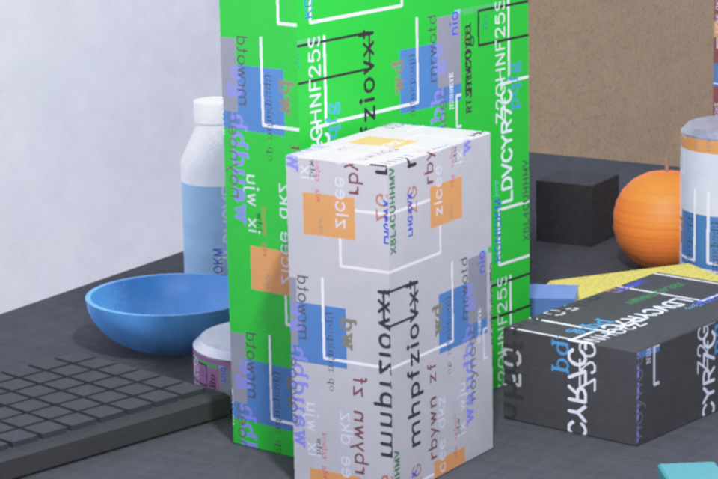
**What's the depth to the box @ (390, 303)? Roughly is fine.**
Estimated at 1.2 m.

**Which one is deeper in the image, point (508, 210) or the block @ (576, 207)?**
The more distant is the block @ (576, 207).

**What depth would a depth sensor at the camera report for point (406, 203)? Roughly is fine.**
Roughly 1.2 m.

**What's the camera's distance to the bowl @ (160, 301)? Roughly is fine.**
The depth is 1.6 m.

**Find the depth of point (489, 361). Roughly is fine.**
Roughly 1.3 m from the viewpoint.

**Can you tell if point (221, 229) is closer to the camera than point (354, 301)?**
No.

